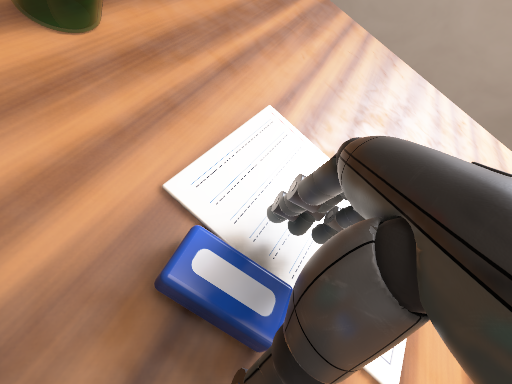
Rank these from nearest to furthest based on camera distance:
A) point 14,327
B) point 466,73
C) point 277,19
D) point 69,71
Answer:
point 14,327
point 69,71
point 277,19
point 466,73

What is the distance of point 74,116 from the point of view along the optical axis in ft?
0.763

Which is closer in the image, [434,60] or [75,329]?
[75,329]

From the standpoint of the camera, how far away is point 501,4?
5.301 feet

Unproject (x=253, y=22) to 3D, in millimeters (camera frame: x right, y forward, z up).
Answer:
(-4, 455, 250)

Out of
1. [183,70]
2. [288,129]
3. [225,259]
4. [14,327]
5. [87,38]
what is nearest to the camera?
[14,327]

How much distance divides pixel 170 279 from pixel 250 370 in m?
0.073

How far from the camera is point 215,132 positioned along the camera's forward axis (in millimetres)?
295

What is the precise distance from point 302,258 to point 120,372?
0.498 feet

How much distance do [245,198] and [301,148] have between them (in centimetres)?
11.0

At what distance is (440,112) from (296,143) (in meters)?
0.469

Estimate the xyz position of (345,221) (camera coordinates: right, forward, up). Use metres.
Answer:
(0.063, 0.217, -0.021)

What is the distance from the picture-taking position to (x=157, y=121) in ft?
0.881

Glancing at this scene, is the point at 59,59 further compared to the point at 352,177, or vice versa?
the point at 59,59

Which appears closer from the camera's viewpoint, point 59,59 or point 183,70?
point 59,59

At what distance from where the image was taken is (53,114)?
22.5cm

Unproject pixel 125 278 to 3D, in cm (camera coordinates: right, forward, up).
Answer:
(-8.1, 19.0, -5.3)

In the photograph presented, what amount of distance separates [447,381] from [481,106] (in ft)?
7.245

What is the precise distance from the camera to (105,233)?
0.199 m

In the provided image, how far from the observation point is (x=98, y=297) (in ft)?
0.585

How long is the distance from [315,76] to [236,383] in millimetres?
422

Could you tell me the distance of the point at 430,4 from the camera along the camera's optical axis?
5.665 feet

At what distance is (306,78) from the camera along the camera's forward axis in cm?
44.1
